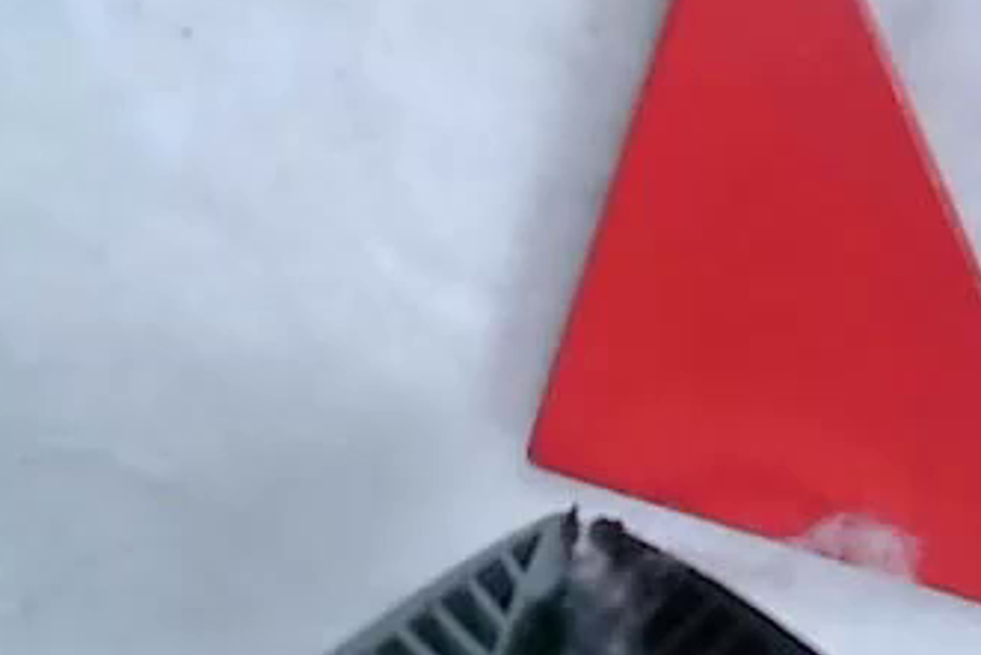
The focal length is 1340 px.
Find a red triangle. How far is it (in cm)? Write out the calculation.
Location: (792, 291)
Opposite edges: (549, 374), (949, 201)
Apparent span = √((949 - 549)² + (374 - 201)²) = 436 px
Physical span ≈ 4.4 cm
Depth = focal length × physical span / apparent span = 1340 × 4.4 / 436 = 13.5 cm
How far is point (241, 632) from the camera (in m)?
0.155
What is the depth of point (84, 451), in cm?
14.6
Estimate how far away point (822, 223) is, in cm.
13.1
